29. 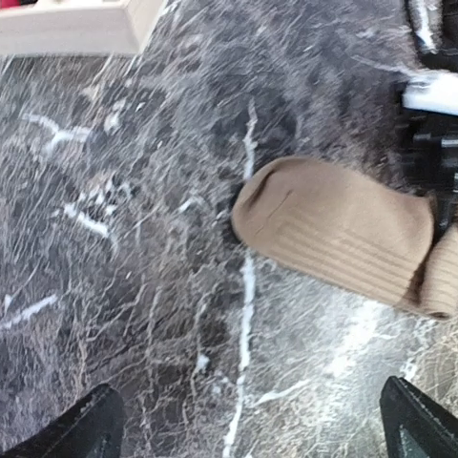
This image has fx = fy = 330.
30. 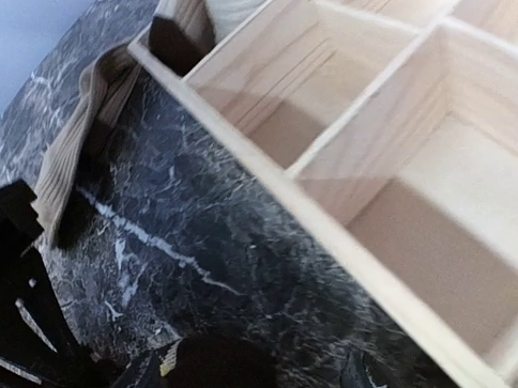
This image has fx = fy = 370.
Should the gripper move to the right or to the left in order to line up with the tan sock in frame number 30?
left
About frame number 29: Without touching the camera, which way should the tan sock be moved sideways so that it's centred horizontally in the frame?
left
